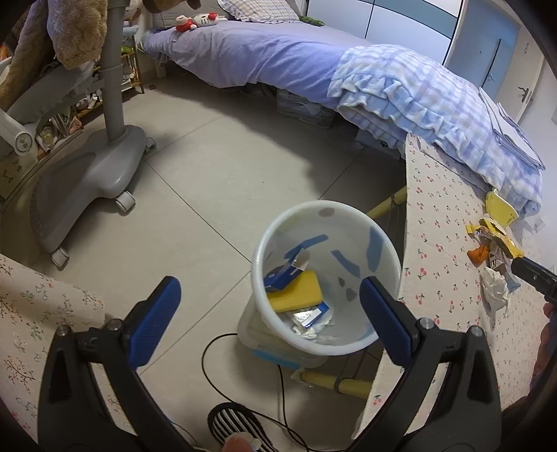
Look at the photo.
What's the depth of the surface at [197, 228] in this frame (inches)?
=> Around 22.7 inches.
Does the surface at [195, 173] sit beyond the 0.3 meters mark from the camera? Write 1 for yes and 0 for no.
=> 1
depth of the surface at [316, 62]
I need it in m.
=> Close to 0.524 meters.
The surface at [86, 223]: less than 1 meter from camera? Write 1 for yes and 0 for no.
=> 1
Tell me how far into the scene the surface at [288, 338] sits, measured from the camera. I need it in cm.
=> 17.9 centimeters or so.
